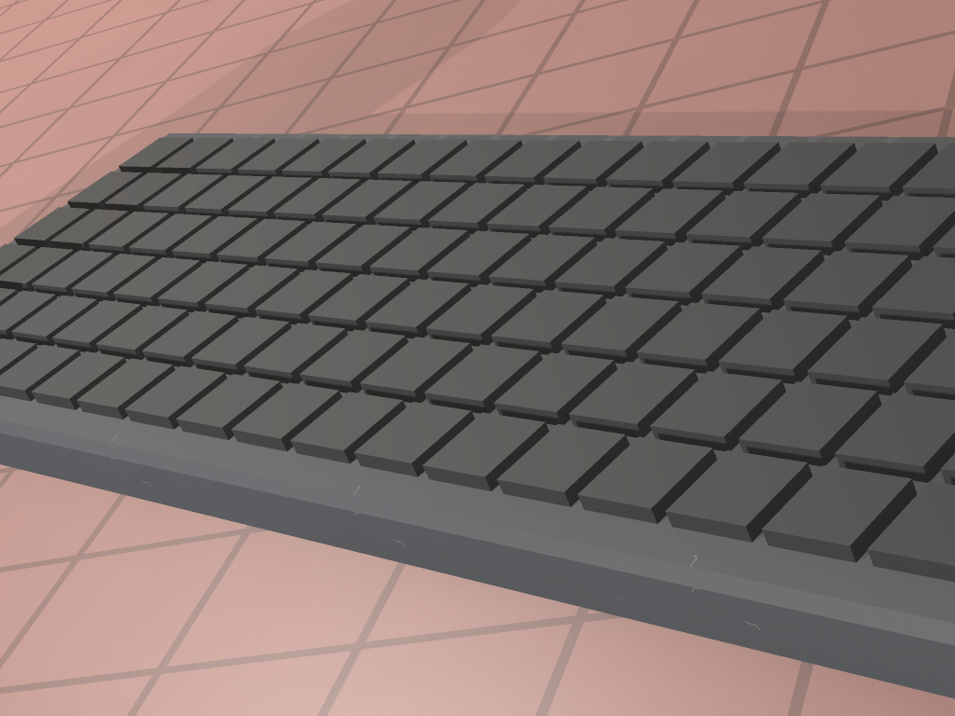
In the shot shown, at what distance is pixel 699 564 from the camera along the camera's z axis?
30.4 cm

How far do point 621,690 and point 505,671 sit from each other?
2.3cm

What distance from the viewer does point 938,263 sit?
348 millimetres

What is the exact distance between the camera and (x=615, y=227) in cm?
41.4

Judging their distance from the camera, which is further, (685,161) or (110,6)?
(110,6)

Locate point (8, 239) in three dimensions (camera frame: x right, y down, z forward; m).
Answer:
(-0.139, -0.035, 0.614)

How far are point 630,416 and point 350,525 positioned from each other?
0.186ft

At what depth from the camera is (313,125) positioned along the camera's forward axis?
1.954 ft

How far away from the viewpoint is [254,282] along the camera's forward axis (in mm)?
460

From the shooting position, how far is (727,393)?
33.7 cm

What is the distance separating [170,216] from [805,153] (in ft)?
0.604

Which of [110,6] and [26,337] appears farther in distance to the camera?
[110,6]

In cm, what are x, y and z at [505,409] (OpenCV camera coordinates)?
(0.5, 0.9, 36.5)

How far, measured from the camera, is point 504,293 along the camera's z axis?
1.326ft

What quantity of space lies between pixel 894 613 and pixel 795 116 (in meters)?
0.212

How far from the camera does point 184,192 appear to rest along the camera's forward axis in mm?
533

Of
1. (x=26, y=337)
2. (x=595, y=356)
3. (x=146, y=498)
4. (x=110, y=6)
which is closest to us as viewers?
(x=595, y=356)

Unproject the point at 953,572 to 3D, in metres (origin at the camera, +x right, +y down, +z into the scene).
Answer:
(0.064, 0.029, 0.276)

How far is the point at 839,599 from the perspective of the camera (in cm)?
28.3

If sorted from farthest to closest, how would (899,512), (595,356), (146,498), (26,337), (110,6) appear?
1. (110,6)
2. (26,337)
3. (146,498)
4. (595,356)
5. (899,512)

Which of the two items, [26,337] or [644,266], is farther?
[26,337]

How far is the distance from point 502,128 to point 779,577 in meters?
0.260

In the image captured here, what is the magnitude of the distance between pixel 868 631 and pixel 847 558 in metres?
0.014
